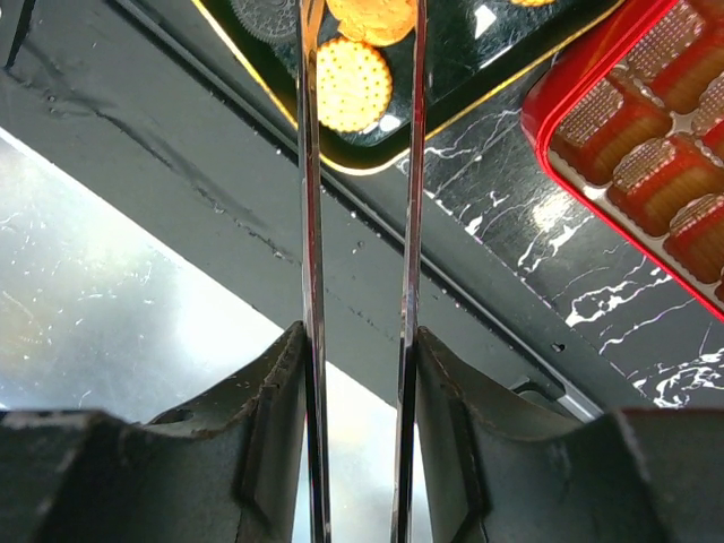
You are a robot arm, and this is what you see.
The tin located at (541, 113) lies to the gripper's right.
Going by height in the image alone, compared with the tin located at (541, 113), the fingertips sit lower.
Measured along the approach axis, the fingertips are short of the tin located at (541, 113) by 0.109 metres.
